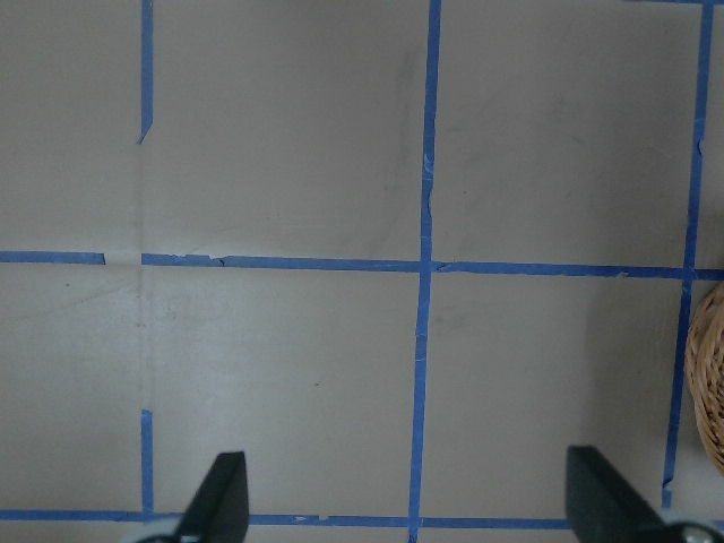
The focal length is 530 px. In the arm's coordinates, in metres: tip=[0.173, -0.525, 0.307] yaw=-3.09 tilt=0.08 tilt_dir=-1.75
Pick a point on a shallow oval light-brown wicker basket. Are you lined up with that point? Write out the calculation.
Shallow oval light-brown wicker basket: pixel (705, 342)
Spot straight below the gripper: (372, 325)
Error right in the picture ≈ 0.263 m
Error up in the picture ≈ -0.012 m
Picture right, in the arm's axes = (cos(yaw), sin(yaw)) = (cos(-3.09), sin(-3.09)) = (-0.999, -0.052)
Picture up, in the arm's axes = (-sin(yaw), cos(yaw)) = (0.052, -0.999)
Move = error right · picture right + error up · picture up = 0.263 · (-0.999, -0.052) + (-0.012) · (0.052, -0.999) = (-0.263, -0.002) m
Target = tip + move = (0.173, -0.525) + (-0.263, -0.002) = (-0.090, -0.527) m
Distance to move = √((-0.263)² + (-0.002)²) = 0.263 m
Lined up (within 0.02 m)? 0.263 ≥ 0.02, so no
